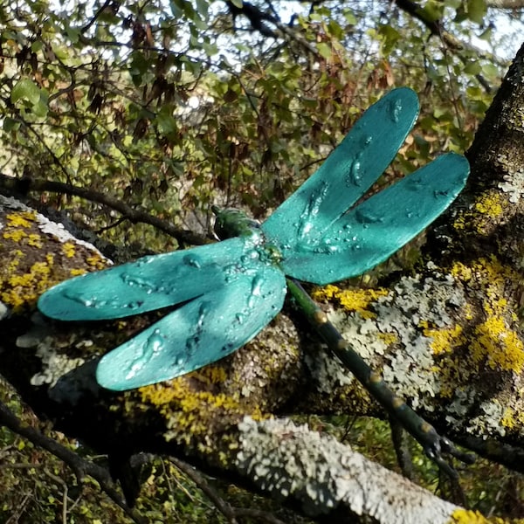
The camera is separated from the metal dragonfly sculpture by 52.2 centimetres.
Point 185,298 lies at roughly 47.8 centimetres from the camera.
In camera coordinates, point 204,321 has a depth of 46.5 centimetres.
